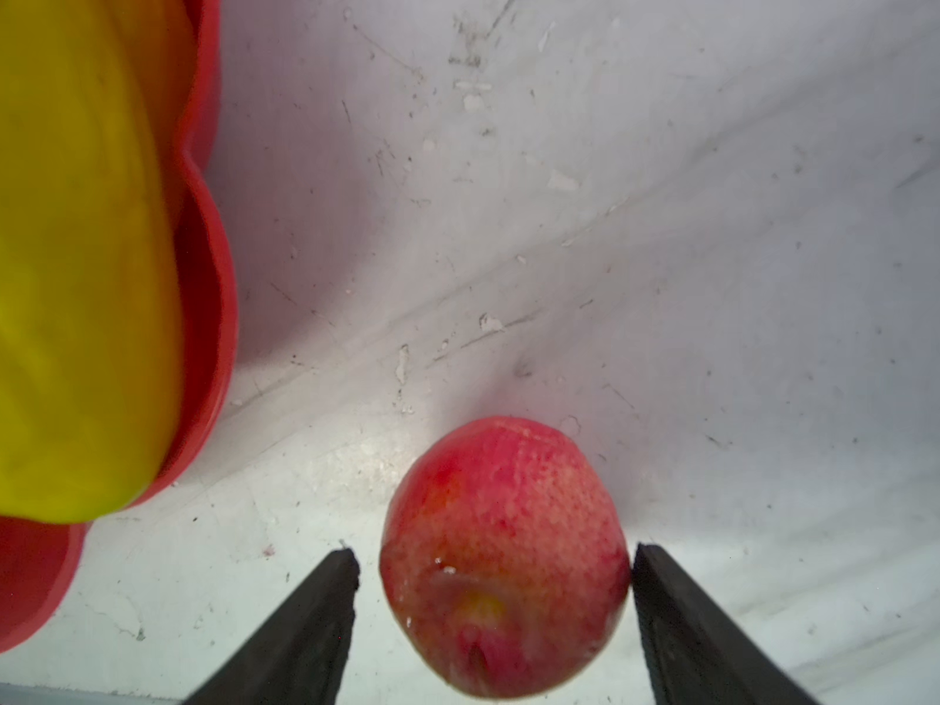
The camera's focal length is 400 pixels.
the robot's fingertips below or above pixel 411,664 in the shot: Above
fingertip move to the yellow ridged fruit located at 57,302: Left: 7.4 cm, up: 6.2 cm, forward: 0.4 cm
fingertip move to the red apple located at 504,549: Right: 0.3 cm, up: 1.7 cm, back: 0.8 cm
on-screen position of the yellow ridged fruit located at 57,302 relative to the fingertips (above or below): Above
